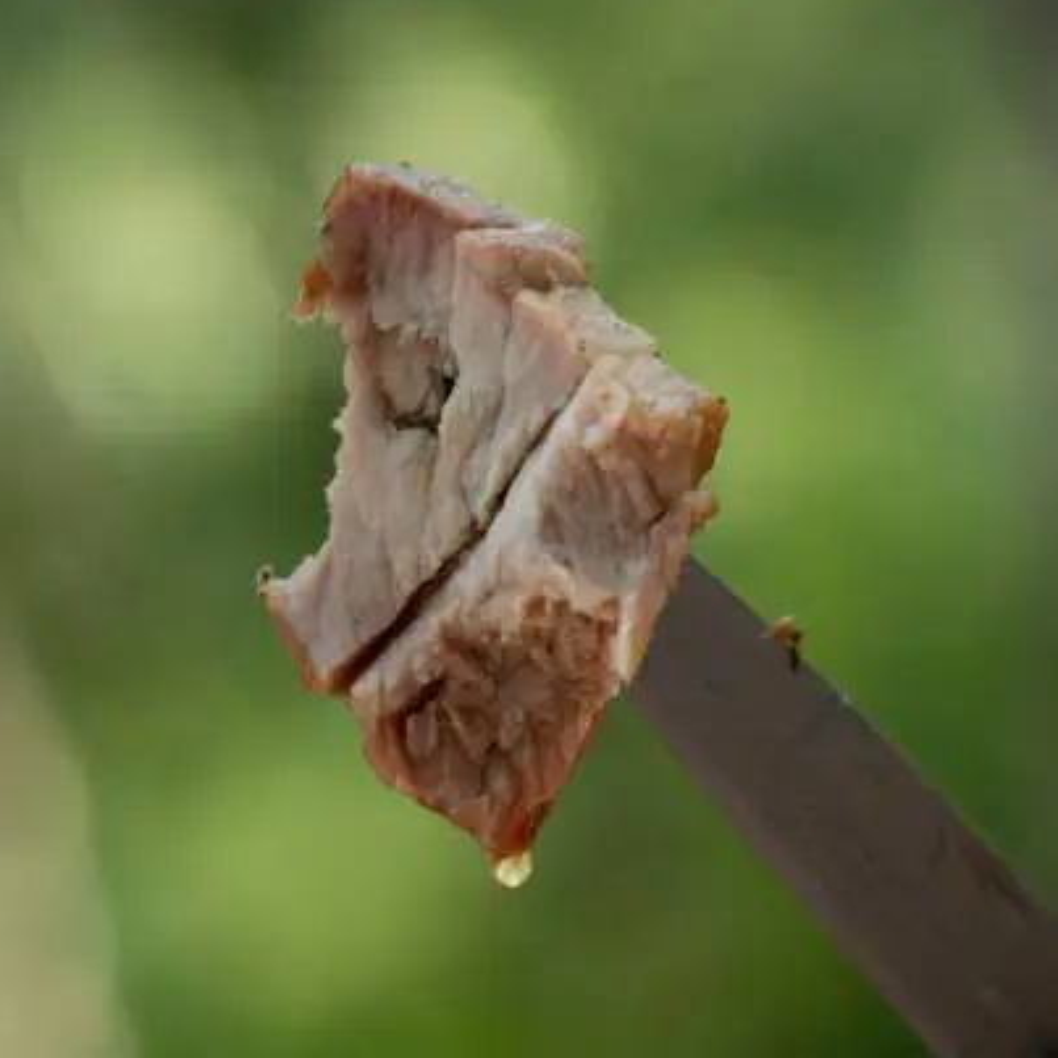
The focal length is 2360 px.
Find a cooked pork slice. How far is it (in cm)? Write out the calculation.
Location: (486, 497)
Opposite edges: (465, 187), (497, 865)
Apparent size = sqrt((497 - 465)**2 + (865 - 187)**2) = 679 px
Physical size ~ 6.0 cm
Depth = focal length * physical size / apparent size = 2360 * 6.0 / 679 = 20.9 cm
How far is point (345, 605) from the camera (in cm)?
21.5
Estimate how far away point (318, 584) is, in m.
0.22
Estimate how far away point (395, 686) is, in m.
0.21
